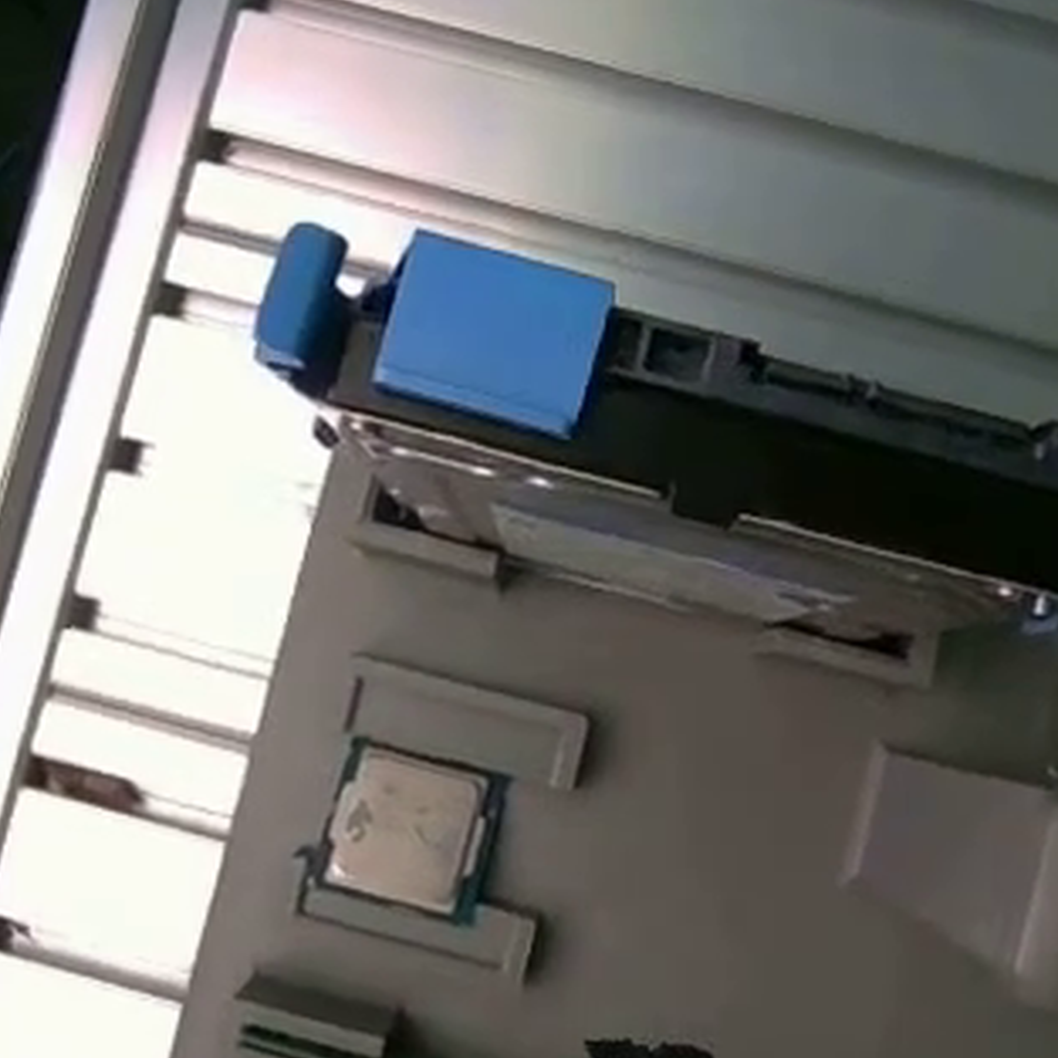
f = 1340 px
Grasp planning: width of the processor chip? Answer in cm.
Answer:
3.4
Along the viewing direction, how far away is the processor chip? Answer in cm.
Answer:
30.2
